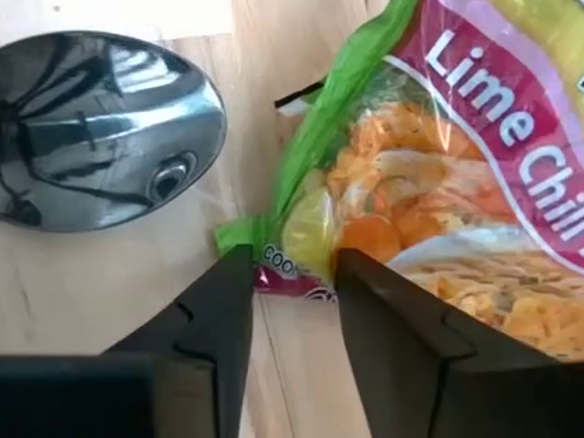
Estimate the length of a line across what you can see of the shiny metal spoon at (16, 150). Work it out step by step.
Real size: about 3.4 cm
Edge pixels: (16, 42), (16, 223)
Size in the image = 223 - 42 = 181 px
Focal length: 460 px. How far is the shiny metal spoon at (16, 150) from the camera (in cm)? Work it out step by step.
Distance = focal length * real size / size in the image = 460 * 3.4 / 181 = 8.6 cm
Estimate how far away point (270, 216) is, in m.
0.102
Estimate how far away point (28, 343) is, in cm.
9.6
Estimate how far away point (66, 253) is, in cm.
9.9
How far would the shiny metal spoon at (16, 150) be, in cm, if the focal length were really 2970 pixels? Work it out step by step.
Distance = focal length * real size / size in the image = 2970 * 3.4 / 181 = 55.8 cm
